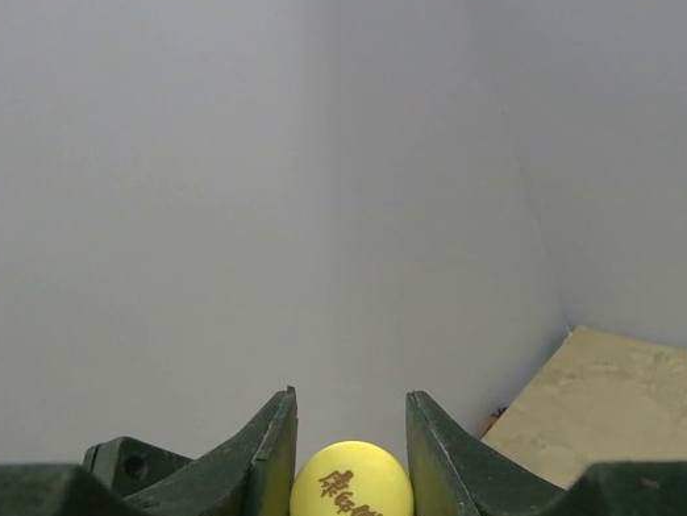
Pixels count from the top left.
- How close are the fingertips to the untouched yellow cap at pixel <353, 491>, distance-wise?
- Around 1.3 inches
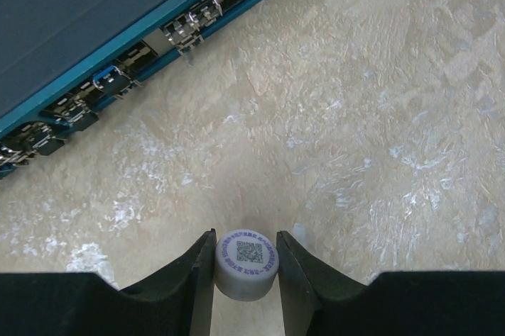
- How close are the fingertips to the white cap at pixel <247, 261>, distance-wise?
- Around 1.0 inches
